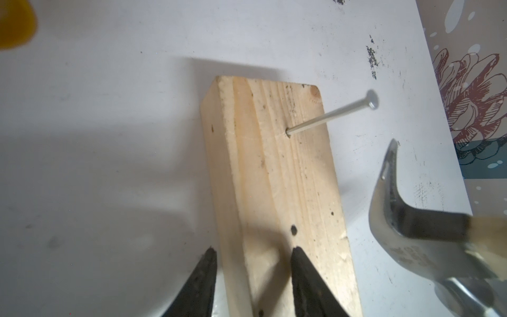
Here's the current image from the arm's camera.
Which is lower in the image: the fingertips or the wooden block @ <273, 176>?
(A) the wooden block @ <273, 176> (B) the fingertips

B

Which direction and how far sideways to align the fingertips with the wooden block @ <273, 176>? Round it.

Right by 1 centimeter

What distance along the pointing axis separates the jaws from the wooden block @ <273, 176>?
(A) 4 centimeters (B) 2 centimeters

B

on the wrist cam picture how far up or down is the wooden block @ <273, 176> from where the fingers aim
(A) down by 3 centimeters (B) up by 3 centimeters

B

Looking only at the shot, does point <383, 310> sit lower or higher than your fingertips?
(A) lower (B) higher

A

